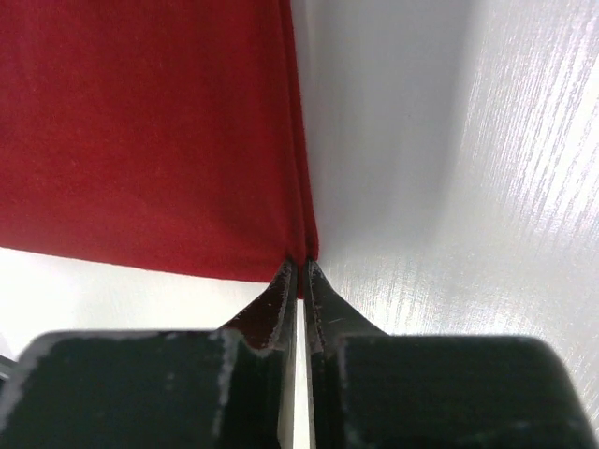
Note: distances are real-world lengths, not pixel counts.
pixel <209, 99>–pixel <143, 320> distance: 16.9 cm
pixel <324, 172>–pixel <213, 342> distance: 11.4 cm
pixel <426, 204>–pixel <102, 180> distance: 14.0 cm
distance from camera to pixel <102, 180>: 16.5 cm
farther one between pixel <143, 320> and pixel <36, 106>: Pixel <143, 320>
lens-to-pixel <426, 204> distance: 13.3 cm
